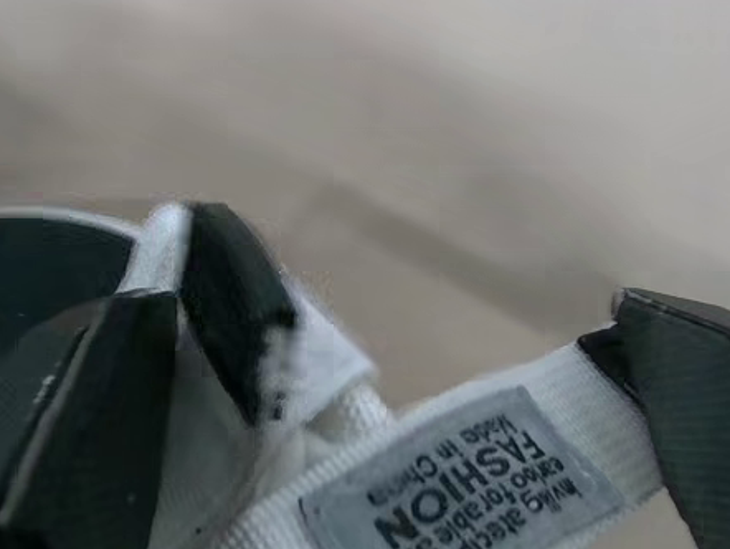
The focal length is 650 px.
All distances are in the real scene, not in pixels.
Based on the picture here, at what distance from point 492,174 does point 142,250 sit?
64 mm

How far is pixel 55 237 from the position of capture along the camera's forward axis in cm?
12.4

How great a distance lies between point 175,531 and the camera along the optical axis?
3.40 inches

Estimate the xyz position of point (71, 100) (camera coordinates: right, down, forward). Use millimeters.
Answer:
(-64, -38, 137)

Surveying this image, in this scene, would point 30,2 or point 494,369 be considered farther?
point 30,2

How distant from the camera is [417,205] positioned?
11.9 cm

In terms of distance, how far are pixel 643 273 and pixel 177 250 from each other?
76 mm

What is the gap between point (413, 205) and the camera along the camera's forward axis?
120mm

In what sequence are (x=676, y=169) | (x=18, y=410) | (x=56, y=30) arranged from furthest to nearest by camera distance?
(x=56, y=30)
(x=676, y=169)
(x=18, y=410)

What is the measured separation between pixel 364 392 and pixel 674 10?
0.291 ft

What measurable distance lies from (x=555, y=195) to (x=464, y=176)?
0.64 inches

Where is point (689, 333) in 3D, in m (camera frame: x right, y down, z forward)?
(0.040, 0.007, 0.081)

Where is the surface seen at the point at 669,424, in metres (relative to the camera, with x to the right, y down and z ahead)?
(0.039, 0.019, 0.086)

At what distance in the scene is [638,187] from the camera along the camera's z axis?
0.112m

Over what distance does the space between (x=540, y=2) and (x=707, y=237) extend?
0.053 meters

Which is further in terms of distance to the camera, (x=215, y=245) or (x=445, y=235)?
(x=445, y=235)

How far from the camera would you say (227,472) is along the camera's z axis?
3.43 inches

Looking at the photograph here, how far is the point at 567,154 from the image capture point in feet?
0.380

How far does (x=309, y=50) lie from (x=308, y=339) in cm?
6.7

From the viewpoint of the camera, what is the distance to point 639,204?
0.112 m

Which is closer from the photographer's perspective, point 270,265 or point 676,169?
point 270,265

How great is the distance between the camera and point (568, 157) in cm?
11.6

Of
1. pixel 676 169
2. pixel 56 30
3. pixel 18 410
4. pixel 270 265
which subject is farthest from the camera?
pixel 56 30
